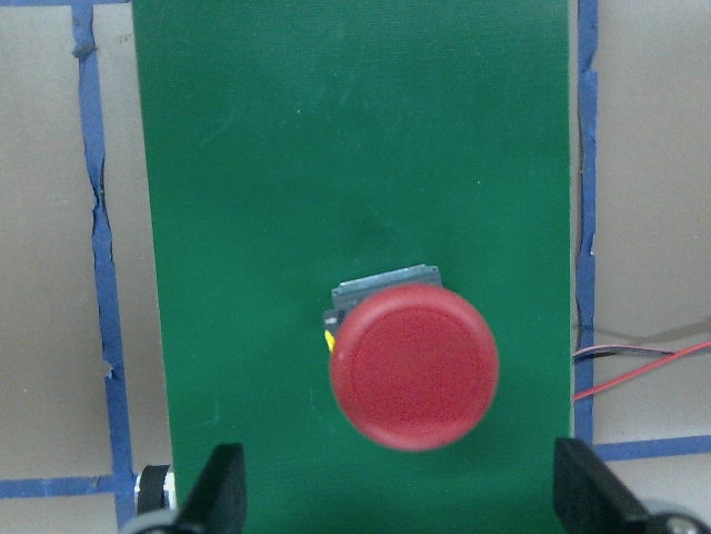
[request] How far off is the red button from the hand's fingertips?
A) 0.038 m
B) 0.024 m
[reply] A) 0.038 m
